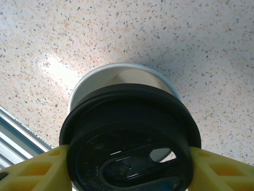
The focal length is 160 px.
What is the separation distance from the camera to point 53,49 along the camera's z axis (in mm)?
201

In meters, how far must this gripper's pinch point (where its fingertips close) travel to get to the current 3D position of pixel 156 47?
0.135

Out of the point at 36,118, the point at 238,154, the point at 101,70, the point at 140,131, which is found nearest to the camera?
the point at 140,131

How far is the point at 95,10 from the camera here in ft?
0.595

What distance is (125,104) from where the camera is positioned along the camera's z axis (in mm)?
78

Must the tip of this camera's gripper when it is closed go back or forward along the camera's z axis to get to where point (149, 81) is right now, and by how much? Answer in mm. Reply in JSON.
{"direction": "forward", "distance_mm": 102}

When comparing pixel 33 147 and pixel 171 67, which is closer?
pixel 171 67

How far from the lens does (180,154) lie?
7.3cm

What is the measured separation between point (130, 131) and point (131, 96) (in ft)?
0.056

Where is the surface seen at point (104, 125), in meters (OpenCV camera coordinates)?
(-0.011, 0.013, 0.070)

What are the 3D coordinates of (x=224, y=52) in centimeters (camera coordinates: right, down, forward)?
(11.1, -5.0, 17.7)

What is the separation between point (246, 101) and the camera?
189 millimetres

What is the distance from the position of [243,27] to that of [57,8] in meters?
0.213

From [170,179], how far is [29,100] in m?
0.224

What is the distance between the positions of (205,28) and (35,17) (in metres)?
0.205

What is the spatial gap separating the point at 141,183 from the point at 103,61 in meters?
0.150

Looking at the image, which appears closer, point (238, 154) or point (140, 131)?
point (140, 131)

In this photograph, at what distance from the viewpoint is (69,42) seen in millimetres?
195

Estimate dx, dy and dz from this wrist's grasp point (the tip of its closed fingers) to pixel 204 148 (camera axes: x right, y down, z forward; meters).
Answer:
(0.105, 0.036, 0.120)

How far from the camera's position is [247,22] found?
166 mm

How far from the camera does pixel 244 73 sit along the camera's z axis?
7.10 inches

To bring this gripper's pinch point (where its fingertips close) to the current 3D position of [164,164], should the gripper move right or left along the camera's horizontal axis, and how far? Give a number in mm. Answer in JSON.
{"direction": "right", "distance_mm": 18}

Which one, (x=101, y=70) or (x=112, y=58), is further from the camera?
(x=112, y=58)

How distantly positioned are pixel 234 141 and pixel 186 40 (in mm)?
147

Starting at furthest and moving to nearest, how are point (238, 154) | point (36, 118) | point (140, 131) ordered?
1. point (36, 118)
2. point (238, 154)
3. point (140, 131)

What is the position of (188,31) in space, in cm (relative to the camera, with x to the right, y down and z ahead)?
(6.9, -7.5, 17.5)

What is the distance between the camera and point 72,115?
0.084 meters
